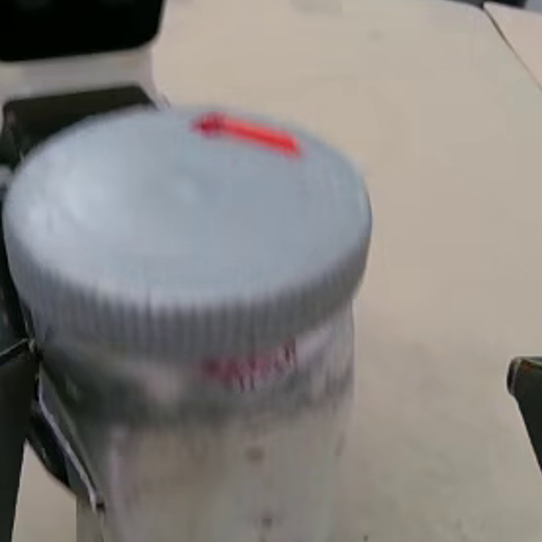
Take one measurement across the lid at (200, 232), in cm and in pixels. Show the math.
Physical span ≈ 4.8 cm
Endpoints: (4, 227), (368, 238)
Span in pixels = sqrt((368 - 4)^2 + (238 - 227)^2) = 364 px
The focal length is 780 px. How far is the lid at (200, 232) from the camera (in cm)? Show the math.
Distance = focal length * physical span / span in pixels = 780 * 4.8 / 364 = 10.3 cm
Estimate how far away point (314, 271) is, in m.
0.096
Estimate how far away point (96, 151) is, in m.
0.116
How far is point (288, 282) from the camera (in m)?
0.095
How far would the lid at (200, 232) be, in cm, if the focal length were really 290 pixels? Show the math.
Distance = focal length * physical span / span in pixels = 290 * 4.8 / 364 = 3.8 cm
